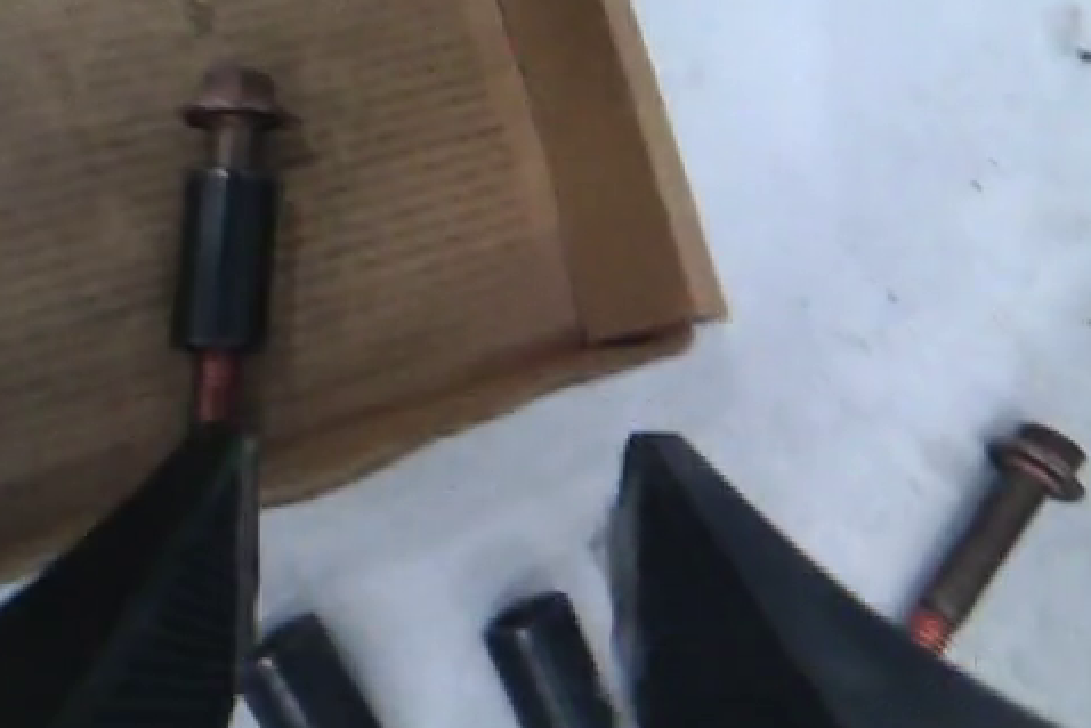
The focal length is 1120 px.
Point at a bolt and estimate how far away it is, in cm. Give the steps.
Pixel: (1037, 462)
Edge pixels: (913, 609), (1065, 439)
Size in the image = √((1065 - 913)² + (609 - 439)²) = 228 px
Physical size ≈ 4.9 cm
Distance = focal length · physical size / size in the image = 1120 · 4.9 / 228 = 24.1 cm
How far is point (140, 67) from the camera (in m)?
0.228
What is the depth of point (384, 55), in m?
0.239
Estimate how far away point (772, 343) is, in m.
0.246
